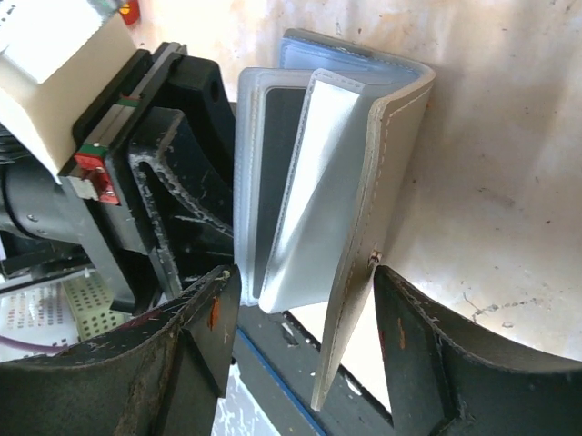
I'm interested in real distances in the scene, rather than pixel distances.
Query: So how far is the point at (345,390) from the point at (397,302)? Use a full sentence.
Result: The distance of the point at (345,390) from the point at (397,302) is about 0.151 m.
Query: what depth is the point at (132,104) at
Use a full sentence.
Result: The camera's distance to the point at (132,104) comes out to 0.131 m.
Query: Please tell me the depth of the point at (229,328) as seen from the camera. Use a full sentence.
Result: From the lens, the point at (229,328) is about 0.138 m away.
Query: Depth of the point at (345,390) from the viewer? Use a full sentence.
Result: Looking through the camera, the point at (345,390) is about 0.234 m away.
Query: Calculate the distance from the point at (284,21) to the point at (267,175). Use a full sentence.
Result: Taking depth into account, the point at (284,21) and the point at (267,175) are 0.110 m apart.
